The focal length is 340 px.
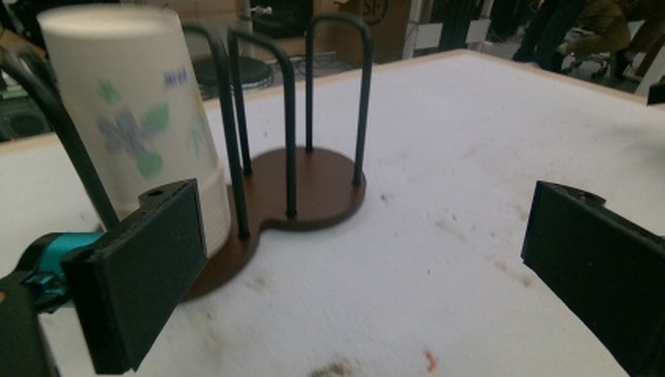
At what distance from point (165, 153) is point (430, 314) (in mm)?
166

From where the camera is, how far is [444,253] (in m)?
0.236

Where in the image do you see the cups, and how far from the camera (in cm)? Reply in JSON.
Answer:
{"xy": [141, 118], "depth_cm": 14.7}

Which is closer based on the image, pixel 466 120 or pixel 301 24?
pixel 466 120

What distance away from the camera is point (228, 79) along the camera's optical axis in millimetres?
170

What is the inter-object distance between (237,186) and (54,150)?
0.778 feet

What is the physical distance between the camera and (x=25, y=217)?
0.239m

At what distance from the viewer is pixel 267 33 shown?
2.610 metres

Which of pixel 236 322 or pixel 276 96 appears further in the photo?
pixel 276 96

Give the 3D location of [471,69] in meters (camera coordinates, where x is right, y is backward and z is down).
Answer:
(0.264, -0.638, -0.221)

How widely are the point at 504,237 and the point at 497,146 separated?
0.536 feet

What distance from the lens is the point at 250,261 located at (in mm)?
218

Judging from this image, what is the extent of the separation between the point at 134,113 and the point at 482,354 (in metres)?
0.205

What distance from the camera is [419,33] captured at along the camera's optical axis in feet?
7.078

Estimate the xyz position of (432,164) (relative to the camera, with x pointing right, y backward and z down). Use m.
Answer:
(0.101, -0.339, -0.023)

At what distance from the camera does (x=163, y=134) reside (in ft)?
0.511

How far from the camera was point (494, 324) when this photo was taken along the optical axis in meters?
0.192

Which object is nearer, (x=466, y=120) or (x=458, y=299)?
(x=458, y=299)
